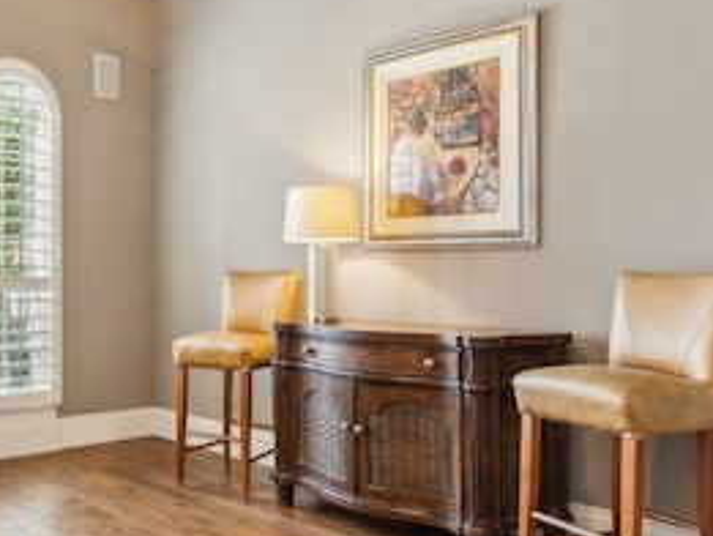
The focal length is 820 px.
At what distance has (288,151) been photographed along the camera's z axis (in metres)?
4.55

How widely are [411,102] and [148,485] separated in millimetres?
2251

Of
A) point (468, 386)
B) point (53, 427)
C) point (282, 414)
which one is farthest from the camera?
point (53, 427)

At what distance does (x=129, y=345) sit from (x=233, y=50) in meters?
1.95

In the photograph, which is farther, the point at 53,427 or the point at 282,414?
the point at 53,427

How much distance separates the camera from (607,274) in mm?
3451

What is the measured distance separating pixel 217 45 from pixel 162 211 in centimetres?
111

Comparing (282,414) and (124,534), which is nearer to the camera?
(124,534)

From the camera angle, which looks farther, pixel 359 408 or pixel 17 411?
pixel 17 411

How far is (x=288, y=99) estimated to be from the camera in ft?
14.9

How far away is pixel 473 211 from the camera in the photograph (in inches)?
149

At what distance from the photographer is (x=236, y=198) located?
15.8ft

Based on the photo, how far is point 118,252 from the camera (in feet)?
16.5

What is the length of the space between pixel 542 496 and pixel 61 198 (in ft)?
9.96

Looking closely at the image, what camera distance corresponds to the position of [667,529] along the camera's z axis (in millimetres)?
3294

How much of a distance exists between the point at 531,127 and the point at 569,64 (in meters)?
0.27

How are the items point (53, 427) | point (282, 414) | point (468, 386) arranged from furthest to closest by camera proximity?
point (53, 427) > point (282, 414) > point (468, 386)

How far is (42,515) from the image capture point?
134 inches

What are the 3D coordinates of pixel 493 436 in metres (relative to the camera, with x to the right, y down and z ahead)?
(0.46, 0.61, 3.24)

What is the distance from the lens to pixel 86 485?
12.9 ft

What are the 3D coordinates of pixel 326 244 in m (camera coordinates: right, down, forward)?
(-0.17, -0.12, 4.16)

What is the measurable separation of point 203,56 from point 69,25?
843 mm

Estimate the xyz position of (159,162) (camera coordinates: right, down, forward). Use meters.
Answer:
(-1.29, -0.69, 5.22)
